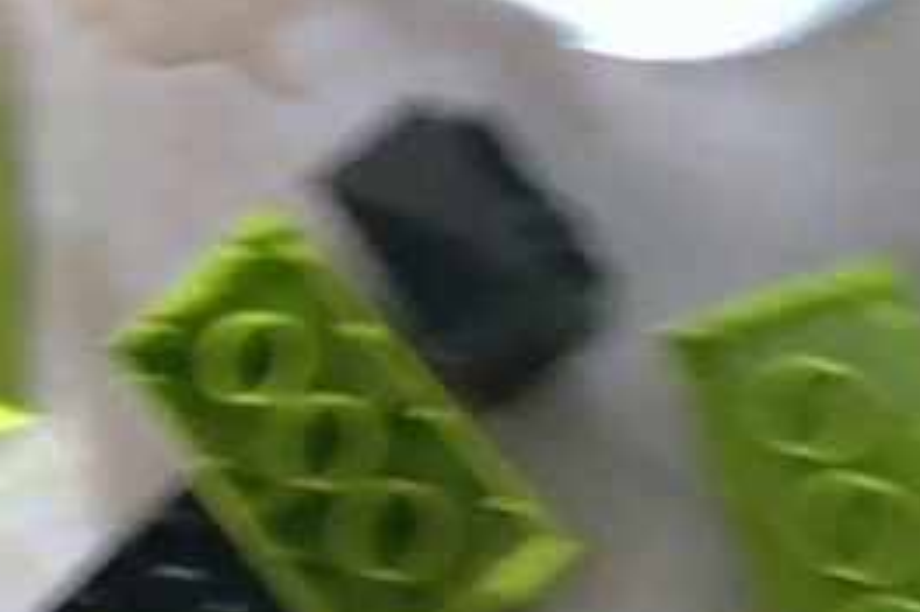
If pixel rows were numbered from the bottom of the photo upward, which of the small black plastic brick at [501, 288] or the lime plastic brick at [890, 610] would sit on a higher-numbered row?
Answer:
The small black plastic brick
If the arm was aimed at the small black plastic brick at [501, 288] but stopped at the lime plastic brick at [890, 610], on which side of its target did it miss, left or right?
Answer:
Right
If this photo were rotated 180 degrees, which would then sit nearer the top edge, the lime plastic brick at [890, 610] or the small black plastic brick at [501, 288]?
Answer:
The lime plastic brick
Would a leftward swipe starting at the small black plastic brick at [501, 288], as seen by the camera, head toward the lime plastic brick at [890, 610]?
Answer:
No
